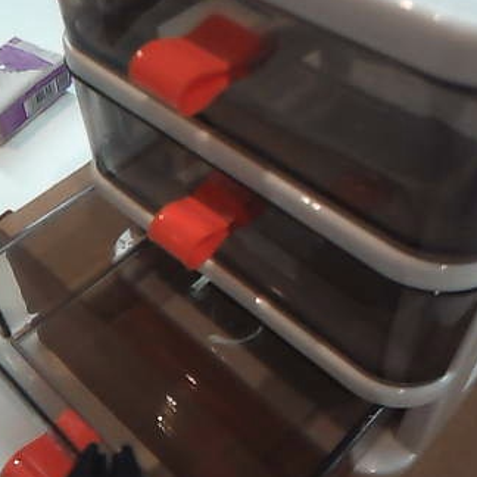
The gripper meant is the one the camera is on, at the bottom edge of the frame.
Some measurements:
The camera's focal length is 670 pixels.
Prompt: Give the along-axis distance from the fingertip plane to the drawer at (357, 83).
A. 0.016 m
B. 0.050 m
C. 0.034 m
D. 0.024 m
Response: B. 0.050 m

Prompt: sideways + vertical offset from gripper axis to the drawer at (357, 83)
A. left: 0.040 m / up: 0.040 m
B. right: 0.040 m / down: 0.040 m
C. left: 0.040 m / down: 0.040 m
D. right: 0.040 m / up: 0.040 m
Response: D. right: 0.040 m / up: 0.040 m

